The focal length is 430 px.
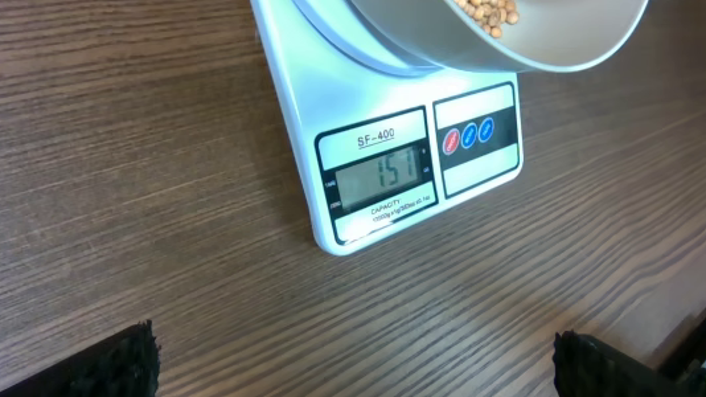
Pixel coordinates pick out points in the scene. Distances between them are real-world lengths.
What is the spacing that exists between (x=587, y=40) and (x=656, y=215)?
30.0cm

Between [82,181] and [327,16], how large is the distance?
11.7 centimetres

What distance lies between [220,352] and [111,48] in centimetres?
13.7

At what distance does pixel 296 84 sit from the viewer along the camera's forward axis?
0.18 m

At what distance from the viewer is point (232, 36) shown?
7.67 inches

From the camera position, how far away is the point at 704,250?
1.480 ft

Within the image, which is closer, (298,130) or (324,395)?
(298,130)

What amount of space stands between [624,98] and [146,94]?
370 mm

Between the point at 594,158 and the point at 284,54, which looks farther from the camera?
the point at 594,158

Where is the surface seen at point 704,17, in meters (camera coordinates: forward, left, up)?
(0.429, -0.365, 0.188)

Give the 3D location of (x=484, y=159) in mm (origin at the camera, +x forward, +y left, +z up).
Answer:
(253, -78, 23)

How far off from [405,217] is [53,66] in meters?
0.17

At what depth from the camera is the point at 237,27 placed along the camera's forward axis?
0.20 meters

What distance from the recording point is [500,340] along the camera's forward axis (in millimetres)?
291

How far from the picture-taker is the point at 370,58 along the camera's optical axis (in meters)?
0.19

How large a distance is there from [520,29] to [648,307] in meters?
0.33

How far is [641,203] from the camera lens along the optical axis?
1.249ft

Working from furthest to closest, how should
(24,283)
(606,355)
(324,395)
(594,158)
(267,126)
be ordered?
(594,158) > (324,395) > (267,126) > (24,283) > (606,355)

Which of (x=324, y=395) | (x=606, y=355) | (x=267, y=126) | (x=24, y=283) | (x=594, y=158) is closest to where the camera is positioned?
(x=606, y=355)

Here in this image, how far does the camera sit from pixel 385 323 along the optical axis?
9.55 inches

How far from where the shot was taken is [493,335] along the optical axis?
0.945 ft

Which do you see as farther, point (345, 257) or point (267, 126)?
point (345, 257)

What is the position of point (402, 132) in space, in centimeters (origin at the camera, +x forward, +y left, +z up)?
(21.7, -2.5, 3.3)
